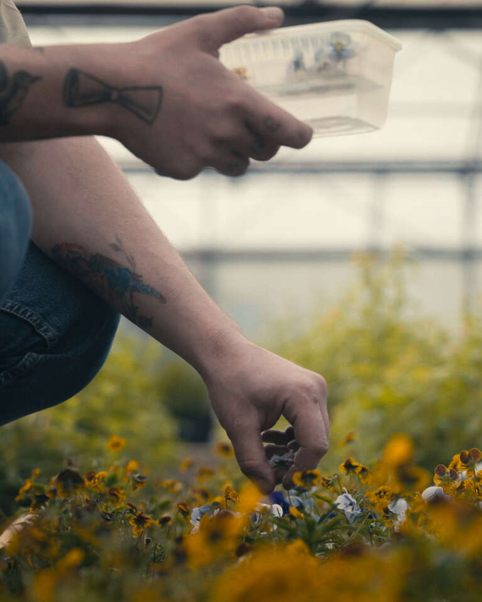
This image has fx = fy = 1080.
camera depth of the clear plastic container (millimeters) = 741
